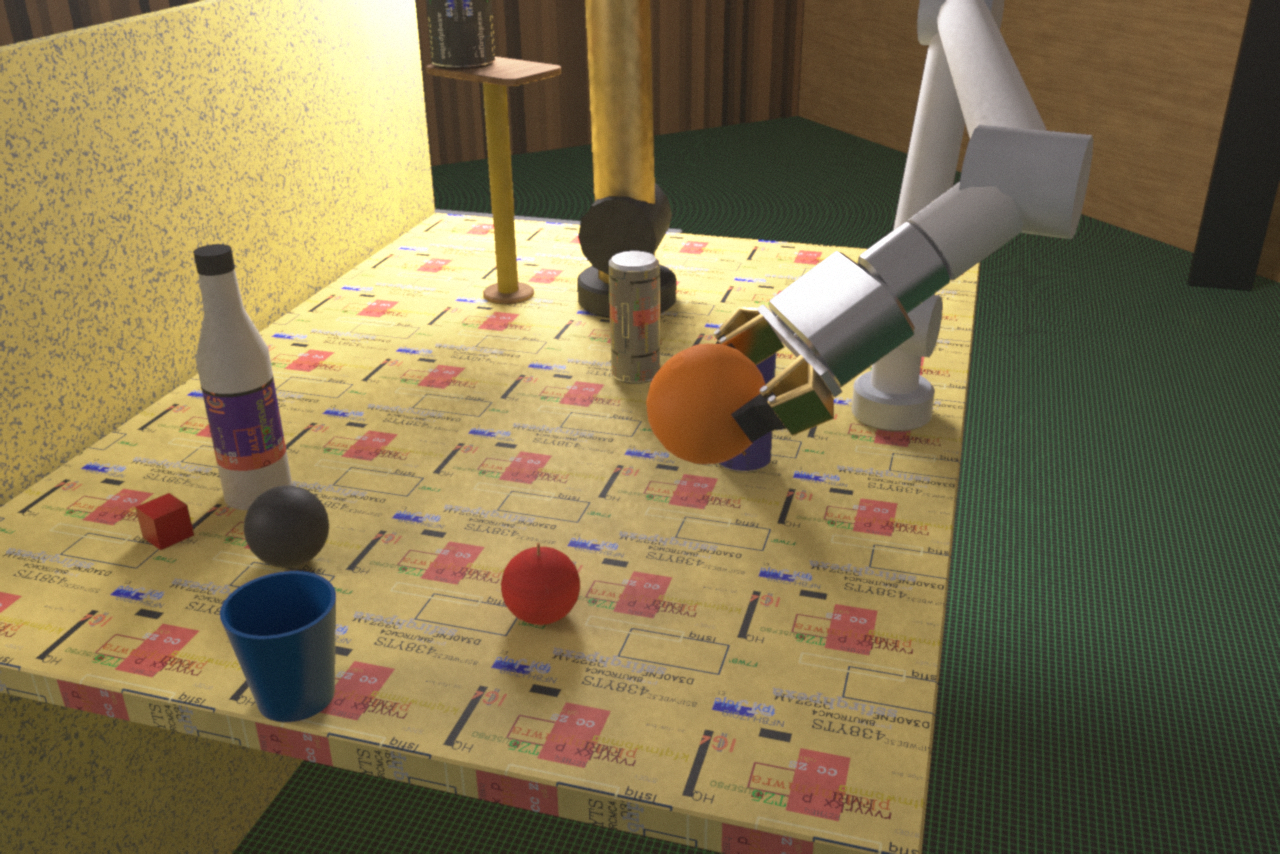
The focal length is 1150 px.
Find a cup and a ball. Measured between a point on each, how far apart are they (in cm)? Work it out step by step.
Cup: pixel (290, 659), depth ≈ 74.9 cm
Ball: pixel (286, 526), depth ≈ 90.5 cm
Difference in the image plane ≈ 8.9 cm
Depth difference = 90.5 - 74.9 = 15.6 cm
Distance = √(difference in the image plane² + depth difference²) = √(8.9² + 15.6²) = 18.0 cm
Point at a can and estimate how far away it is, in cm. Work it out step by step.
Position in the image: (634, 316)
Edges: (634, 252), (634, 383)
Size in the image = 383 - 252 = 131 px
Actual size ≈ 14.0 cm
Depth = focal length · actual size / size in the image = 1150 · 14.0 / 131 = 122.9 cm
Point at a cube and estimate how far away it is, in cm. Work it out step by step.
Position in the image: (164, 521)
Edges: (141, 531), (188, 511)
Size in the image = √((188 - 141)² + (531 - 511)²) = 51 px
Actual size ≈ 4.1 cm
Depth = focal length · actual size / size in the image = 1150 · 4.1 / 51 = 92.5 cm
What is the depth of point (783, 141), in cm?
469.0
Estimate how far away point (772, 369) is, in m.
1.031
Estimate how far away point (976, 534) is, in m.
2.114
